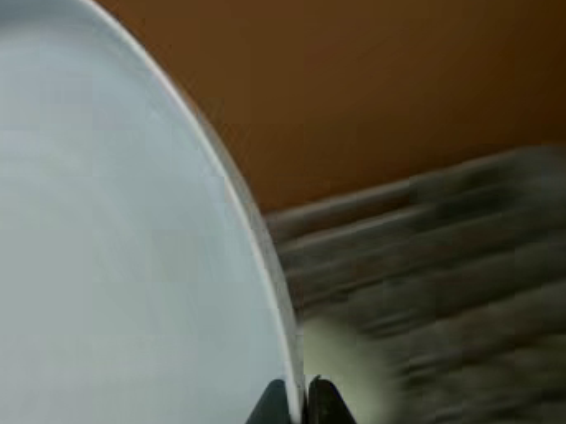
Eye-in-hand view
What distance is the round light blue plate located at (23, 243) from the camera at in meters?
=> I'd say 0.14 m.
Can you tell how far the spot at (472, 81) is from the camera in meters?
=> It's about 0.52 m away.
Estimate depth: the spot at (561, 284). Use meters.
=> Maybe 0.53 m.
